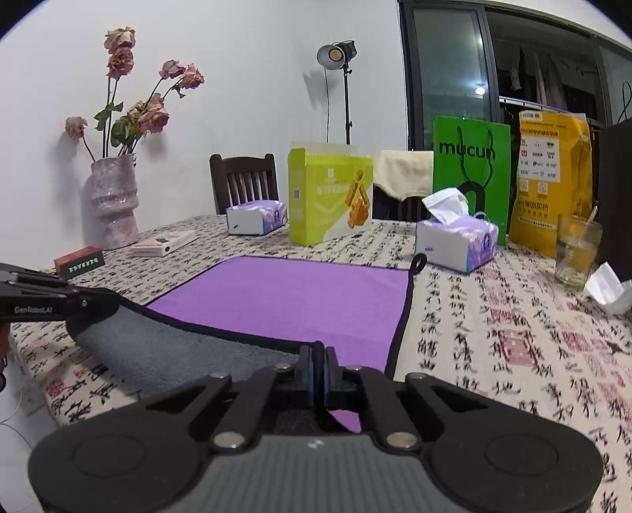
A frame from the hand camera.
Q1. What distance separates the vase from the camera, in cm?
A1. 59.2 cm or so.

Q2. Of the spot at pixel (301, 289) and the spot at pixel (302, 128), which sits deeper in the scene?
A2. Probably the spot at pixel (302, 128).

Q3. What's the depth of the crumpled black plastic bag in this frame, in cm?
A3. I can't spot any crumpled black plastic bag.

